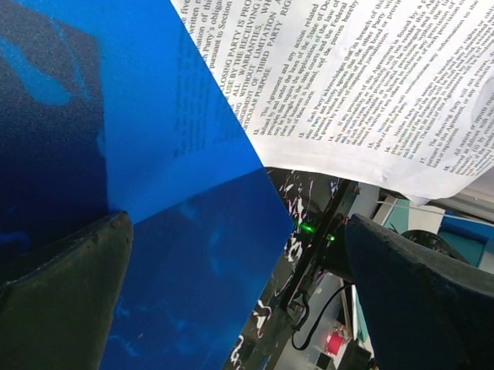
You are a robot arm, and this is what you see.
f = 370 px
the paper @ (x=396, y=70) camera depth: 198 mm
required lateral move for the paper @ (x=396, y=70): right
